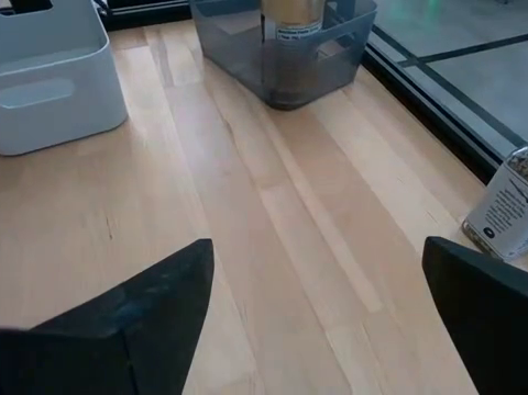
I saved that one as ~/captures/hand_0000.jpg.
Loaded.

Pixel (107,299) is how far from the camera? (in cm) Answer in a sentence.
The distance from the camera to pixel (107,299) is 6.9 cm.
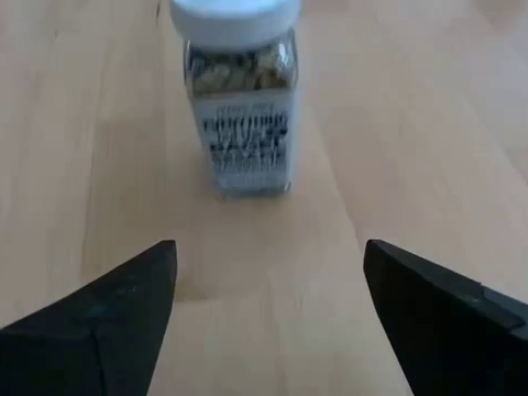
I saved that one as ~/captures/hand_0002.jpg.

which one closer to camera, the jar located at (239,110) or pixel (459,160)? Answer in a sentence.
The jar located at (239,110) and pixel (459,160) differ in depth, and the closer of them is the jar located at (239,110).
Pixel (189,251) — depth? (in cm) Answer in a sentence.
From the lens, pixel (189,251) is about 18.3 cm away.
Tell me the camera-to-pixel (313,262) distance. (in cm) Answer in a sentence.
From where the picture was taken, pixel (313,262) is about 17.8 cm away.
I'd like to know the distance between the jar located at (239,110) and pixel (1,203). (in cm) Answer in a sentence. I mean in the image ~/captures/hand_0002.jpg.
The real-world distance between the jar located at (239,110) and pixel (1,203) is approximately 16.9 cm.
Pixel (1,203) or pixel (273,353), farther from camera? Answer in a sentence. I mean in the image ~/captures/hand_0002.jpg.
Of pixel (1,203) and pixel (273,353), the more distant from the viewpoint is pixel (1,203).
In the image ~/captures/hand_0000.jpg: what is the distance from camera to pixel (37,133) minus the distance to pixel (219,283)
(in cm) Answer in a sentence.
Subtracting the depth of pixel (219,283) from that of pixel (37,133) gives 7.6 cm.
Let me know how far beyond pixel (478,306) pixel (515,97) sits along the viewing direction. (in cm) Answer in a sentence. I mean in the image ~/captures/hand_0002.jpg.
The depth of pixel (515,97) exceeds that of pixel (478,306) by 15.8 cm.
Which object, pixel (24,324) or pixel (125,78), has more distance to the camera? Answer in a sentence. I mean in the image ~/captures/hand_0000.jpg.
Depth comparison of pixel (24,324) and pixel (125,78): the farther is pixel (125,78).
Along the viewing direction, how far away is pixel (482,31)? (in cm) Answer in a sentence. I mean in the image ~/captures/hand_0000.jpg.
From where the picture was taken, pixel (482,31) is about 242.1 cm away.
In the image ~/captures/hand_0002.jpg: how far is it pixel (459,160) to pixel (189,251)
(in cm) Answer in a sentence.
Measured in 3D, the distance from pixel (459,160) to pixel (189,251) is 15.6 cm.
